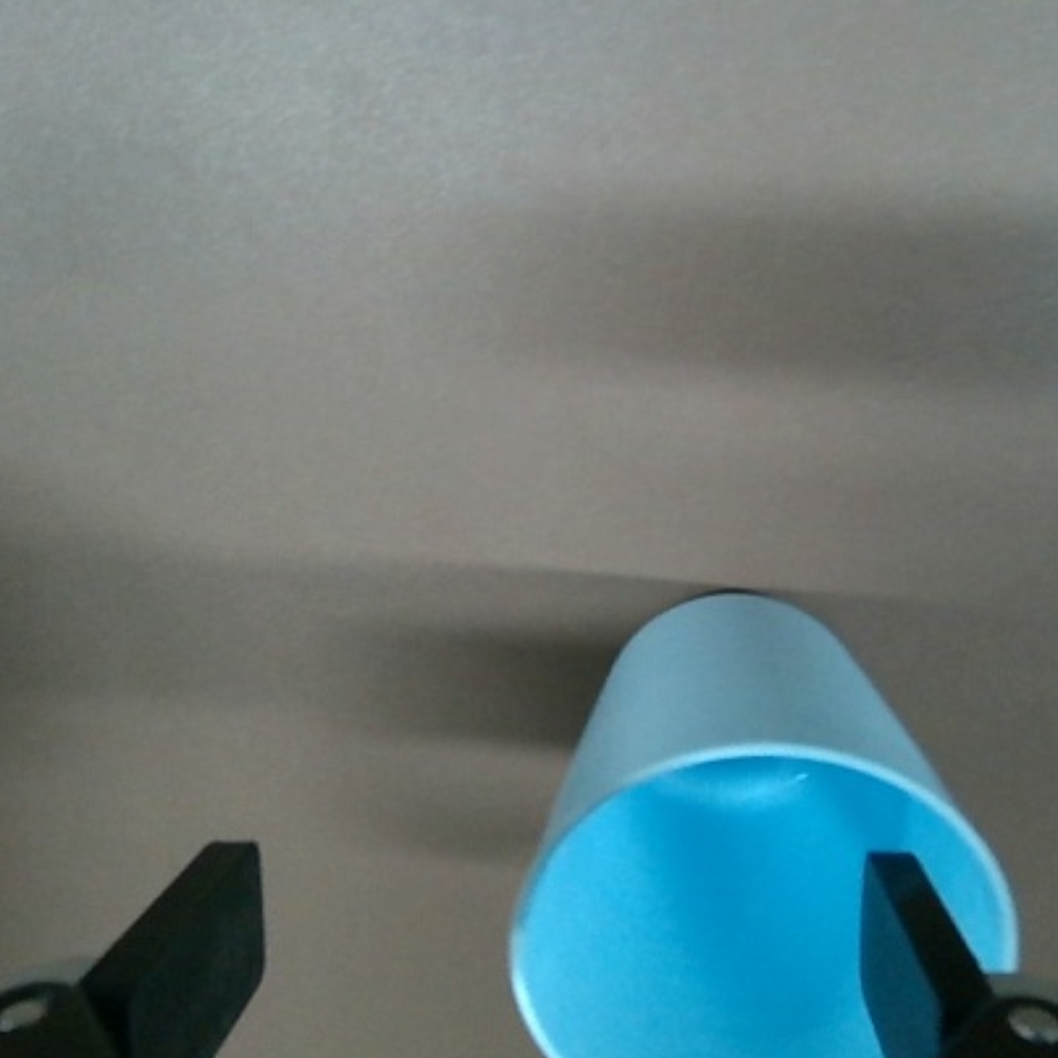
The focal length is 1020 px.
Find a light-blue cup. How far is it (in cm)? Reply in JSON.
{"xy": [686, 917], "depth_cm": 20.8}
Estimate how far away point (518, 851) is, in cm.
24.8
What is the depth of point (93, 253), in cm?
20.6
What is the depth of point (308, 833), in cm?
24.9
